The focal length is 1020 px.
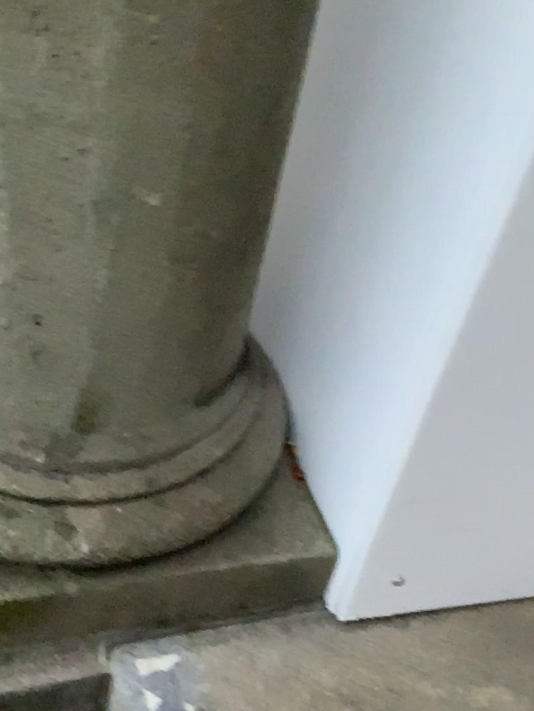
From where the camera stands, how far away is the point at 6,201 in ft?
2.97

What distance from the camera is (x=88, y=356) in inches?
39.7

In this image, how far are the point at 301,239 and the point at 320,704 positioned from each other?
56 cm

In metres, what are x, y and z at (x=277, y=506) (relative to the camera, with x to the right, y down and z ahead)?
(0.01, 0.19, 1.25)

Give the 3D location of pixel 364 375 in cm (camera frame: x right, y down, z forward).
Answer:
(11, 2, 117)

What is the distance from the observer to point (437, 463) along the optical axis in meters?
1.10

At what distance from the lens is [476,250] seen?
3.13ft

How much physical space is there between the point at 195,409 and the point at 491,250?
0.38 m

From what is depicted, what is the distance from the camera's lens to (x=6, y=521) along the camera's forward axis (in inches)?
42.5

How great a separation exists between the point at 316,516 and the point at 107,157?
0.57m

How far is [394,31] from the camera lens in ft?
3.48

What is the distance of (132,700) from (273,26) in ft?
2.39

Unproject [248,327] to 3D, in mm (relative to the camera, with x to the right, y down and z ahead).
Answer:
(-26, -38, 1421)

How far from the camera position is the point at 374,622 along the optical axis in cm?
127

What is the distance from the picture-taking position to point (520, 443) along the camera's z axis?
112 cm

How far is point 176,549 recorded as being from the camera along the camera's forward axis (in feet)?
3.87
